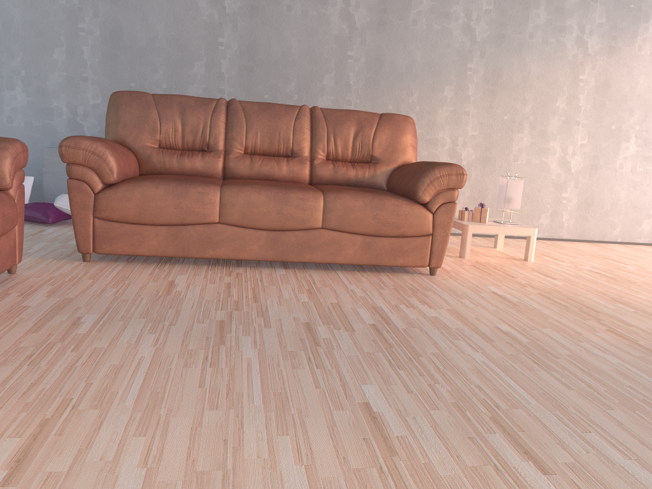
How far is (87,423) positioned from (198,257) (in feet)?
5.74

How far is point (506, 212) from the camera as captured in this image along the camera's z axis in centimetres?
513

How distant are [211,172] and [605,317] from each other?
7.74ft

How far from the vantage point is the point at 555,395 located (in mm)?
1707

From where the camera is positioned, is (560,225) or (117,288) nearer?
(117,288)

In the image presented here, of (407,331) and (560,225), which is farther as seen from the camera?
(560,225)

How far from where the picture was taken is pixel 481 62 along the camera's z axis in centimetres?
486

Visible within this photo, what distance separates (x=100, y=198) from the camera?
2.90 metres

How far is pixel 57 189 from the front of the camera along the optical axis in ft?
14.3

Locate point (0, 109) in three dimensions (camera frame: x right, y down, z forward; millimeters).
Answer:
(-2504, -1037, 4350)

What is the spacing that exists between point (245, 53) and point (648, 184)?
388 cm

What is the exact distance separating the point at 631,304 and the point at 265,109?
8.07ft

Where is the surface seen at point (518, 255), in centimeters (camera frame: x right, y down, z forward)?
(145, 8, 424)

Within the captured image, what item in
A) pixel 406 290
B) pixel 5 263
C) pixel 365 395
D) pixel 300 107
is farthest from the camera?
pixel 300 107

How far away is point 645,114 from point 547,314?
11.5 ft

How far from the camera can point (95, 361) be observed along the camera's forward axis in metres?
1.70

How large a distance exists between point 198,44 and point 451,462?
403cm

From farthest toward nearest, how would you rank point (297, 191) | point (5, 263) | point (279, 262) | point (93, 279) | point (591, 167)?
point (591, 167)
point (279, 262)
point (297, 191)
point (93, 279)
point (5, 263)

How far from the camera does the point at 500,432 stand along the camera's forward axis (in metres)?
1.45

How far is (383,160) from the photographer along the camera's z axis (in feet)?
12.5

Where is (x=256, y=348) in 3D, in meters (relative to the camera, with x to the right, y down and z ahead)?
(-0.23, 0.35, 1.91)

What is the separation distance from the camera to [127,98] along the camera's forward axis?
3.59 meters

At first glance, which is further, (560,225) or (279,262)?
(560,225)
